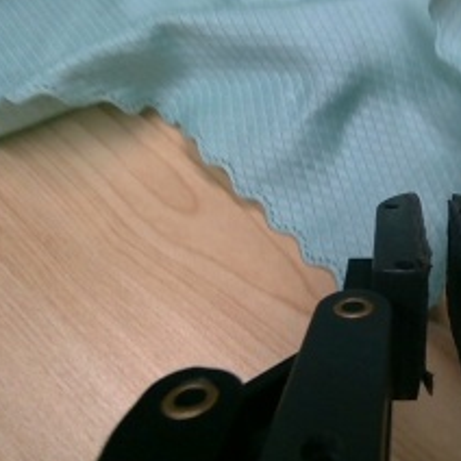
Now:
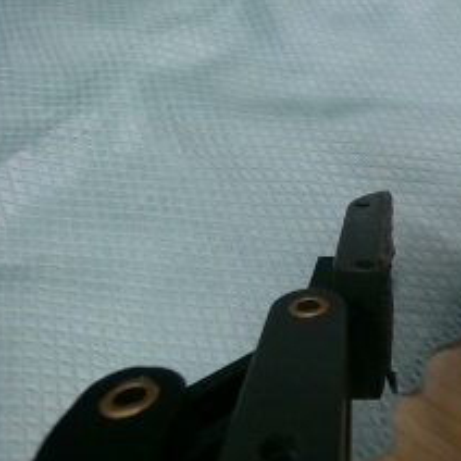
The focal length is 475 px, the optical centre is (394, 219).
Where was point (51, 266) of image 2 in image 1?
[209, 71]
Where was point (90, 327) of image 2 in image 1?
[243, 106]
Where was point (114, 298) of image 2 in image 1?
[258, 89]
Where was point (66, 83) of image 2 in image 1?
out of view
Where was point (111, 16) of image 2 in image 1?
out of view
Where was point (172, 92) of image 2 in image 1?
out of view
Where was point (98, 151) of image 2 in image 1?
out of view
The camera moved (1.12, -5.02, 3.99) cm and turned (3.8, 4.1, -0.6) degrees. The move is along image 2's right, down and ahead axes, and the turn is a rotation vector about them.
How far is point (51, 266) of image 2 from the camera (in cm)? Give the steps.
Same point in image 1: (209, 71)
Lens distortion: too large to triangulate
Estimated depth ≈ 11.3 cm
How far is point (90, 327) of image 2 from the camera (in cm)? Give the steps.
Same point in image 1: (243, 106)
Lens distortion: small
Corrected for the turn = (243, 106) rotated by (-3.8, -4.1, 0.6) degrees = (208, 135)
Shift in y = 135 - 327 = -192 px
Pixels from centre = 135 - 219 = -84 px
Depth = (focal length * move down - pixels from centre * move ahead) / shift = (475 * (-5.02) - (-84) * 3.99) / (-192) = (-2384.5 - (-335.16)) / (-192) = -2049.34 / (-192) = 10.7 cm
